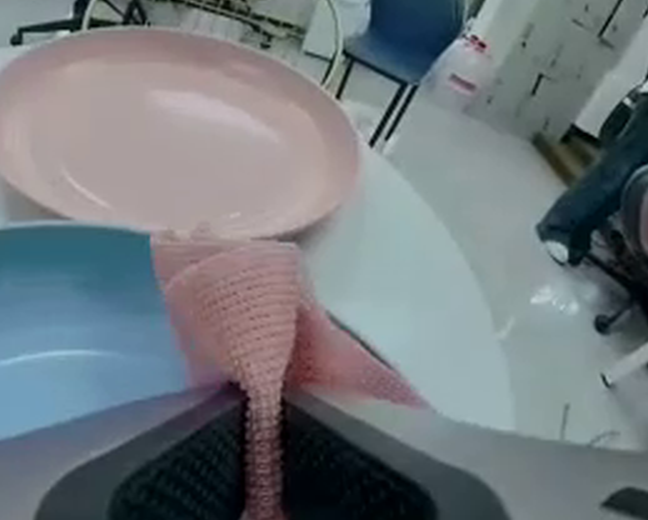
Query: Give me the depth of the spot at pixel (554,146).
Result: Around 2.64 meters
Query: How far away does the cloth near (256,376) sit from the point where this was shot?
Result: Around 0.09 meters
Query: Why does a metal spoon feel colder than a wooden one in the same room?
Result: Metal conducts heat away from your hand faster than wood does.
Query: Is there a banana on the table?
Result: No, there's no banana.
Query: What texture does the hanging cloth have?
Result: A ribbed, woven texture.
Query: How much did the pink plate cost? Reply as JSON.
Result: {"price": null, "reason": "The photo can't show what it cost."}
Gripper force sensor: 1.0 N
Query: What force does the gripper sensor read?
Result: The gripper force sensor reads 1.0 N.
